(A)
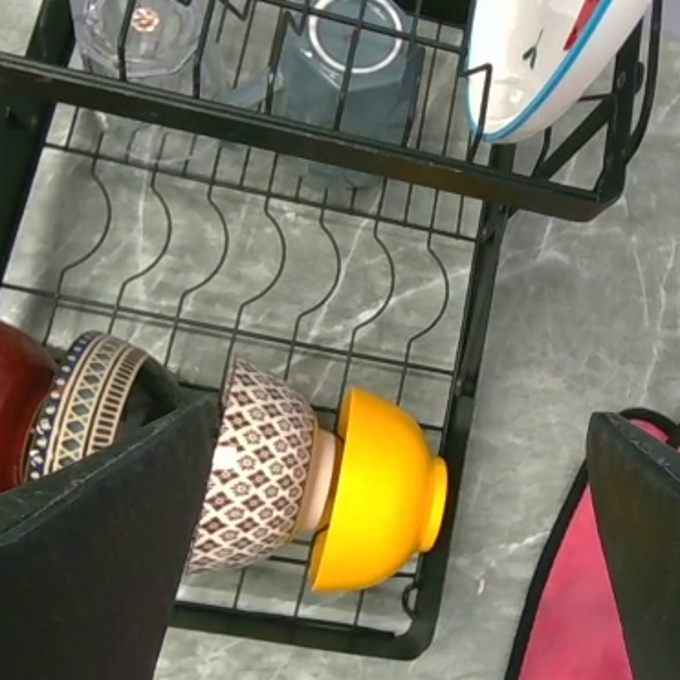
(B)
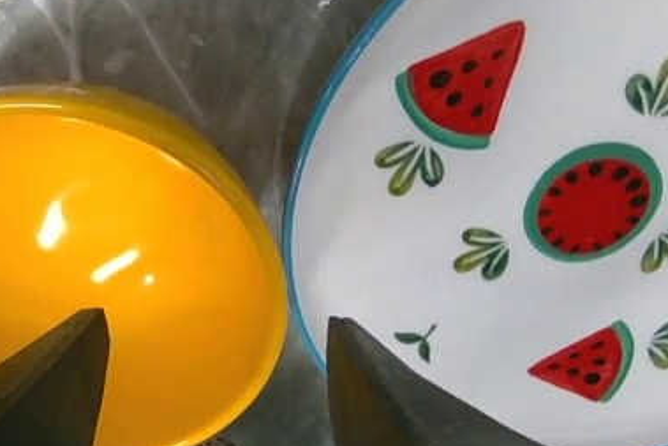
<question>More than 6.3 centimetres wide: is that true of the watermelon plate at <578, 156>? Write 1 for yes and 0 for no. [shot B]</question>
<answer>0</answer>
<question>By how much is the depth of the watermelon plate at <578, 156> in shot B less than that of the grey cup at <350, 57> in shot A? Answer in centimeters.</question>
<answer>7.9</answer>
